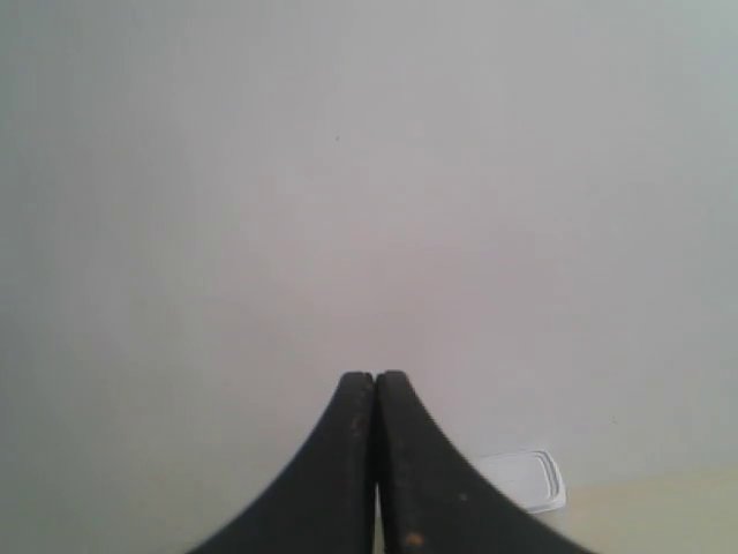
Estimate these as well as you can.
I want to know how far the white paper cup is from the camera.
No white paper cup visible.
Find the distance between the white container located at [525, 478] and the surface at [430, 328].
About 207 mm.
Locate the wall and estimate the distance from the camera (mm).
[347, 173], 685 mm
